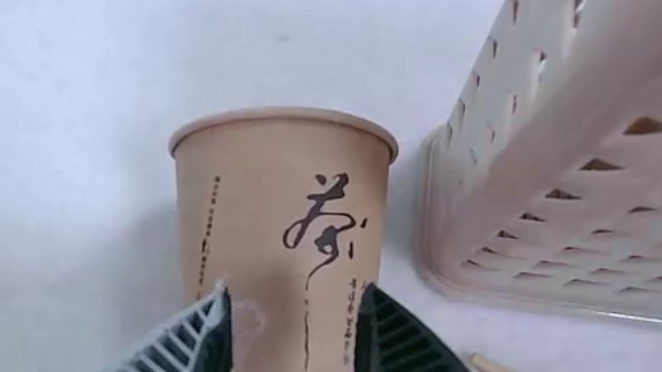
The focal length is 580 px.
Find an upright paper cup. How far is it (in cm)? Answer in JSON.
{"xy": [282, 238], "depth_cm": 13.8}
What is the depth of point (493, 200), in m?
0.146
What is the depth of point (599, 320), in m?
0.204
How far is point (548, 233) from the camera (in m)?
0.148
